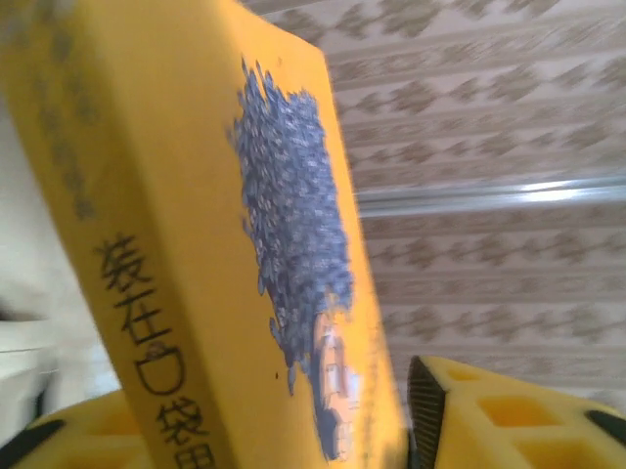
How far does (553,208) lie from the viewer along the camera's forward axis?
0.739 meters

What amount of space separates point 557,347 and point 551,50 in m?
0.476

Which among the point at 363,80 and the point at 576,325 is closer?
the point at 363,80

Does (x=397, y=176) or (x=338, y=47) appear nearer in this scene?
(x=338, y=47)

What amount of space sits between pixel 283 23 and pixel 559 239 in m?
0.623

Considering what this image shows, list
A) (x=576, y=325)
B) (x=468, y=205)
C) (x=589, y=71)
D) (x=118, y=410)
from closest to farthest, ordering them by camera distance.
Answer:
(x=118, y=410)
(x=589, y=71)
(x=576, y=325)
(x=468, y=205)

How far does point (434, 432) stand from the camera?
0.076m

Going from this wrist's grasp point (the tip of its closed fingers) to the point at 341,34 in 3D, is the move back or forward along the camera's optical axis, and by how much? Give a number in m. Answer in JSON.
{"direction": "forward", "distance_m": 0.368}

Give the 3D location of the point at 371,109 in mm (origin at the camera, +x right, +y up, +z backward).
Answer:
(84, 191, -580)

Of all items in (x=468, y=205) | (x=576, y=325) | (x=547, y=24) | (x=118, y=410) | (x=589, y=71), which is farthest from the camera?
(x=468, y=205)

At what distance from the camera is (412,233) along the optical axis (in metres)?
0.794

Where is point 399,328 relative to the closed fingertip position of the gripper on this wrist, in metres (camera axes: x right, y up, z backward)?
(0.157, -0.144, -0.631)

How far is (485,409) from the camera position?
0.069m

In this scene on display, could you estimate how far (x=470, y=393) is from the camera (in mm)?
70

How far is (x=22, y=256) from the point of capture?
26.3 centimetres

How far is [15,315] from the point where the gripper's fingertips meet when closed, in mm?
259

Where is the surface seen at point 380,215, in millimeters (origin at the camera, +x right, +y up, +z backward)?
(140, 43, -826)

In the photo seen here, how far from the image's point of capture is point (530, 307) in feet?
2.241

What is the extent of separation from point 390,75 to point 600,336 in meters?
0.558

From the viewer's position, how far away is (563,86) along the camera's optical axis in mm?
519

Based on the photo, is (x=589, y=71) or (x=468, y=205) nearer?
(x=589, y=71)

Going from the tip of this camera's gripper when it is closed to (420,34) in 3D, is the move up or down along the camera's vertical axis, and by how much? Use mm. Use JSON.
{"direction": "up", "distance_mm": 276}

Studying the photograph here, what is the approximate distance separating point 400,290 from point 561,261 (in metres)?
0.300

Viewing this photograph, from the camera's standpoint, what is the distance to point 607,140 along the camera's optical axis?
0.617m

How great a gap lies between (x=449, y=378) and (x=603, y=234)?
0.802 metres

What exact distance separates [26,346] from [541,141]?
719 millimetres

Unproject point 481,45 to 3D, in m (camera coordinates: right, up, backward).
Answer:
(0.203, 0.234, -0.464)
